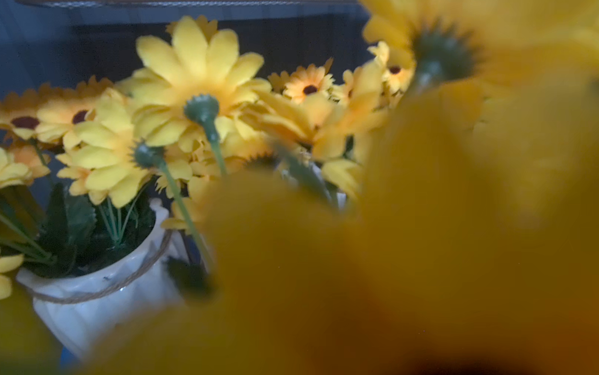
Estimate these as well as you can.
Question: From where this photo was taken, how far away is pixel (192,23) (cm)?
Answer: 9.8 cm

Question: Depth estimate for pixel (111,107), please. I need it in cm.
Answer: 11.5 cm

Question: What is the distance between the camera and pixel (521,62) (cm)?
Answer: 6.2 cm

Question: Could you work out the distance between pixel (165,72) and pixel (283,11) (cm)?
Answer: 33.0 cm

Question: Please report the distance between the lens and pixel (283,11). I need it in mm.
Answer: 358 mm

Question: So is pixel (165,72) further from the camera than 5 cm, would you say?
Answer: yes

